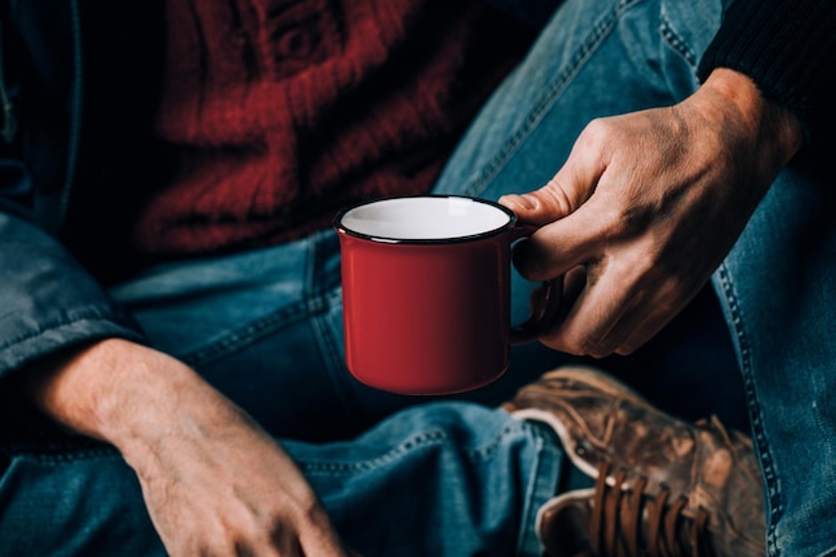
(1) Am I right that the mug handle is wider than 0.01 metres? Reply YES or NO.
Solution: YES
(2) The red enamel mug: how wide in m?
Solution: 0.093 metres
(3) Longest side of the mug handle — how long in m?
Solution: 0.056 metres
